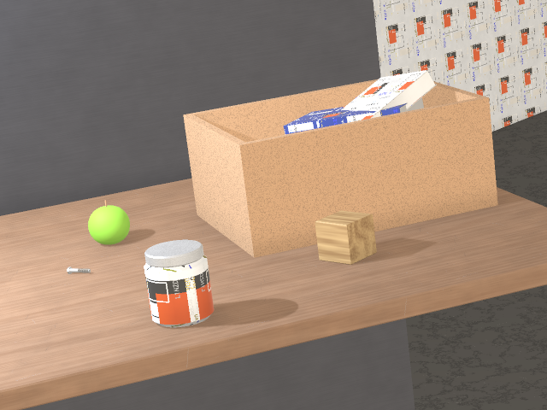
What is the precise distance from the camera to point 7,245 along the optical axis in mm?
2389

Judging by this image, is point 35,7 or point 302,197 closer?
point 302,197

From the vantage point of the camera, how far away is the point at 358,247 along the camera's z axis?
2.073m

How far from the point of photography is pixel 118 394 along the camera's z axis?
2.732m

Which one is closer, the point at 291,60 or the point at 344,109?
the point at 344,109

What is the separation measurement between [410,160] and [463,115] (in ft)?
0.350

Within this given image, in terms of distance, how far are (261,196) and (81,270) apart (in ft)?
0.955

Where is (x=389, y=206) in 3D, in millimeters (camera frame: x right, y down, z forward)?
(174, 2, 2211)

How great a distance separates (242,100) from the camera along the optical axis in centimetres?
269.6

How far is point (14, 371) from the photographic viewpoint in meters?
1.810

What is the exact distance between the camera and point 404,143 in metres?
2.198

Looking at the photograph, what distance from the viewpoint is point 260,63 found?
269.3cm

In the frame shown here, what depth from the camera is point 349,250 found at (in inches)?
81.06

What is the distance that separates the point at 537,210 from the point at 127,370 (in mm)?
738

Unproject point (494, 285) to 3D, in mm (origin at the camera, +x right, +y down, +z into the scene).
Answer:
(292, 107, 1946)

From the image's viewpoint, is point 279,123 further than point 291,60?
No

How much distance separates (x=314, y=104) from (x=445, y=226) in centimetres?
37.4
